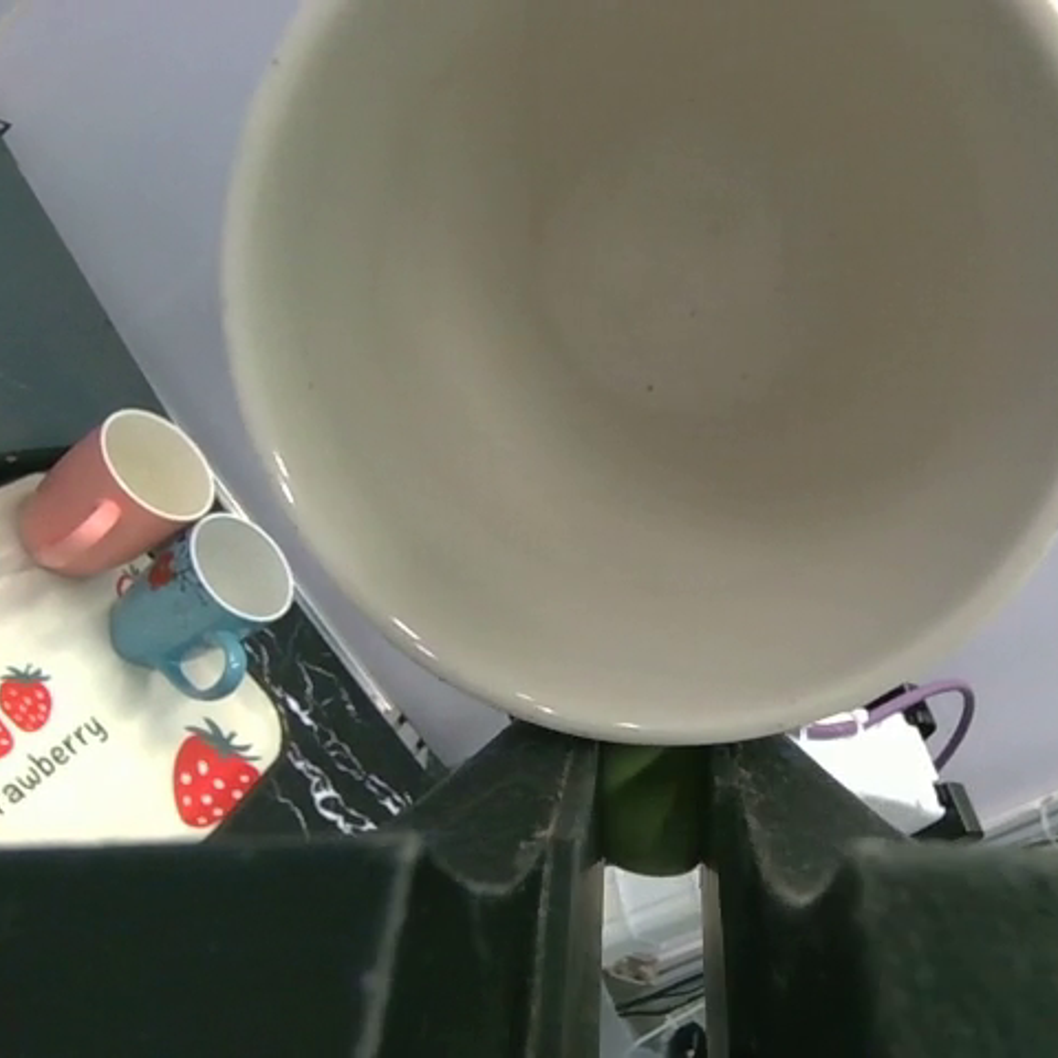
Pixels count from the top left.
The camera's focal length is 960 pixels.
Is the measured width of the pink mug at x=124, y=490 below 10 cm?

Yes.

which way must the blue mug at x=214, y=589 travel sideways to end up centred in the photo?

right

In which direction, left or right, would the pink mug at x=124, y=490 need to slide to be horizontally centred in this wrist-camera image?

right

